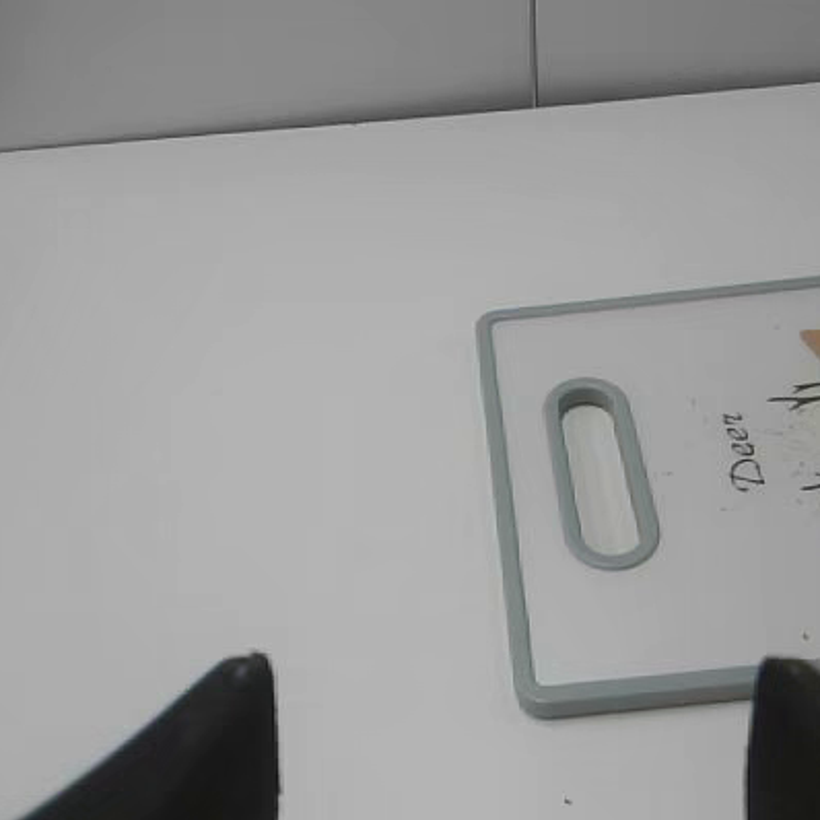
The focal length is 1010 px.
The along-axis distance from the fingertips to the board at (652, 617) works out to 25 cm.
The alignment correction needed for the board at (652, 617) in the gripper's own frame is 6 cm right and 12 cm down.
